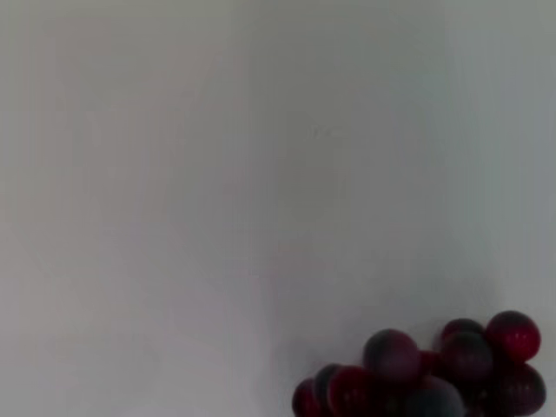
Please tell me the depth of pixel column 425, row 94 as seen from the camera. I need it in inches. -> About 10.3 inches from the camera.
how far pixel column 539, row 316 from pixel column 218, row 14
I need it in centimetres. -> The distance is about 21.3 centimetres.
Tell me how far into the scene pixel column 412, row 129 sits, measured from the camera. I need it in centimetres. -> 25.8 centimetres or so.
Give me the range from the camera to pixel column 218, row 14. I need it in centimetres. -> It's roughly 28.0 centimetres from the lens.
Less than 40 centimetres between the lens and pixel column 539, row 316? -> Yes.
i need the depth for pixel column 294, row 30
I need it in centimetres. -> Looks like 27.3 centimetres.
